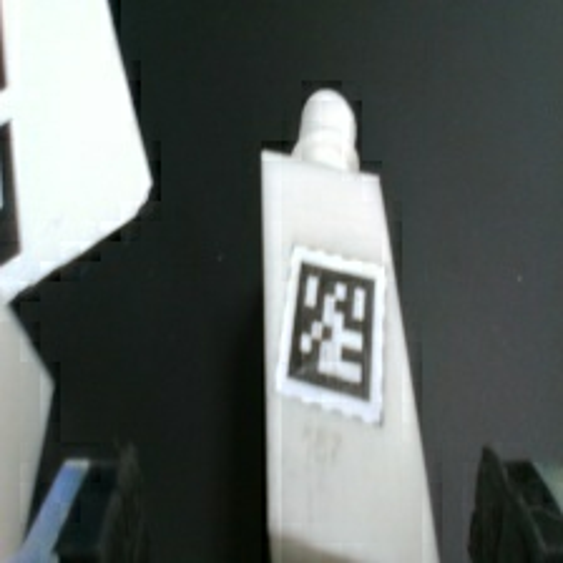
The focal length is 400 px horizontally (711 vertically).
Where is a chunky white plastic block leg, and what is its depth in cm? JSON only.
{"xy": [348, 473], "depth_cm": 8.6}
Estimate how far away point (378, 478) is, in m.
0.086
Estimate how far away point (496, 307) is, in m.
0.141
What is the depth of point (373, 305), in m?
0.101
